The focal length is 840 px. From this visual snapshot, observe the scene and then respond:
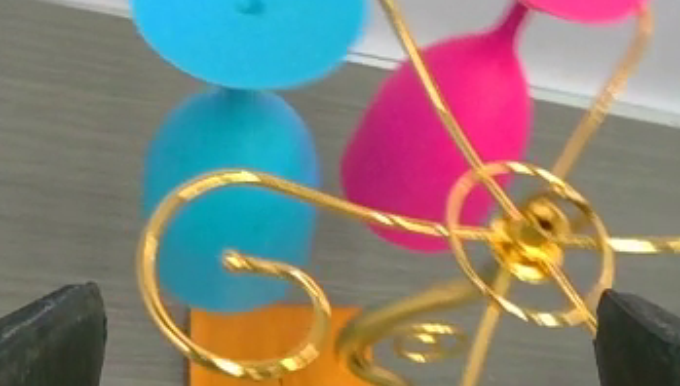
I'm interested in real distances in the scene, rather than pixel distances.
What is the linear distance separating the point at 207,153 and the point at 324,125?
1.185 feet

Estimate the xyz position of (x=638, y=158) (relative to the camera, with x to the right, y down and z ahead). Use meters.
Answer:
(0.271, -0.031, 0.756)

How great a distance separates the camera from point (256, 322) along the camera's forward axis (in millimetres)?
549

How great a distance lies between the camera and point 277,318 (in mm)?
554

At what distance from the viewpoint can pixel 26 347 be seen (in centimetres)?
11.7

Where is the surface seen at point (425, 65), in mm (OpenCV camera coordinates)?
(38, -56, 370)

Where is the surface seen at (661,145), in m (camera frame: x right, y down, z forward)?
(0.299, -0.044, 0.773)

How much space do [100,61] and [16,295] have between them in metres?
0.198

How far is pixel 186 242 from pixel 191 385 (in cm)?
19.1

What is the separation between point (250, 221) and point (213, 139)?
0.042m

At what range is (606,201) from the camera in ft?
2.355

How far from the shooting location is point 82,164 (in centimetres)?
59.3

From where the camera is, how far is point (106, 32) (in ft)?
2.156

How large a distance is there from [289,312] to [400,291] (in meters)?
0.095

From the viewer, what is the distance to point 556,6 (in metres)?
0.298

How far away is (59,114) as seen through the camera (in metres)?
0.609

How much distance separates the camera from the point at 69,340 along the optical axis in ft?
0.438

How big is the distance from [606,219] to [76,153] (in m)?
0.431
